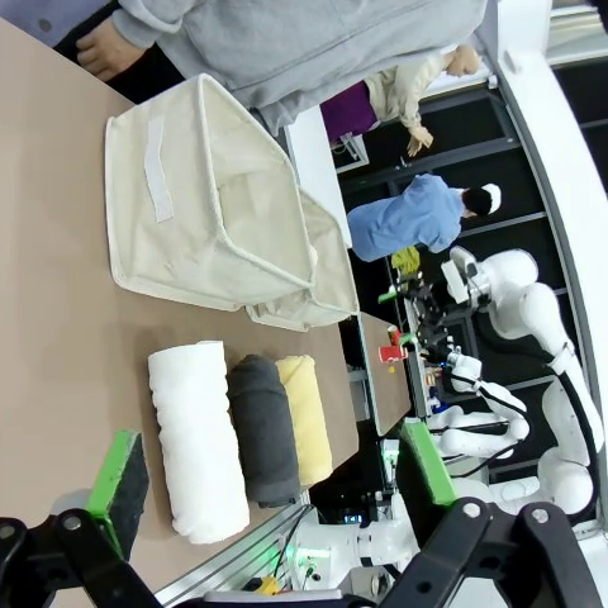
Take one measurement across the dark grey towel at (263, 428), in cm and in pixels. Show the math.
Actual size ≈ 20.7 cm
Endpoints: (250, 355), (278, 504)
Apparent size = √((278 - 250)² + (504 - 355)²) = 152 px
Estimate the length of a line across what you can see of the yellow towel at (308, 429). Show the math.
Actual size ≈ 20.9 cm
Endpoints: (294, 356), (319, 480)
Apparent size = √((319 - 294)² + (480 - 356)²) = 126 px
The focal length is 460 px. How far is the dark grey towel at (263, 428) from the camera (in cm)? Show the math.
Depth = focal length · actual size / apparent size = 460 · 20.7 / 152 = 62.6 cm
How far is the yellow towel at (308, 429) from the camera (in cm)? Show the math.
Depth = focal length · actual size / apparent size = 460 · 20.9 / 126 = 76.3 cm
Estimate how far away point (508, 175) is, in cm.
402.1
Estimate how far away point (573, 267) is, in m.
3.563
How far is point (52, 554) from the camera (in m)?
0.093
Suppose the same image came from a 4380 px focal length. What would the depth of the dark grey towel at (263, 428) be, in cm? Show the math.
Depth = focal length · actual size / apparent size = 4380 · 20.7 / 152 = 596.5 cm
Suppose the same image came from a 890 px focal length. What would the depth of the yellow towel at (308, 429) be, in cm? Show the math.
Depth = focal length · actual size / apparent size = 890 · 20.9 / 126 = 147.6 cm
